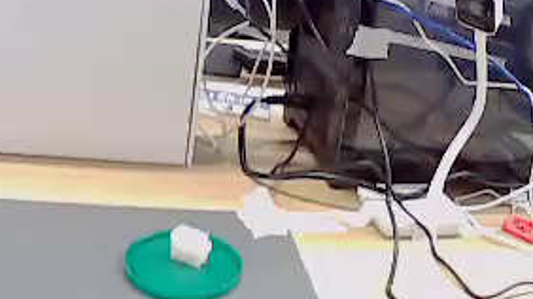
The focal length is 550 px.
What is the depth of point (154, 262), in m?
0.393
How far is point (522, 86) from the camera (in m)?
0.491
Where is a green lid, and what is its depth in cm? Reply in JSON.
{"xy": [169, 281], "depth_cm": 37.2}
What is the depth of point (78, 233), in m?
0.425
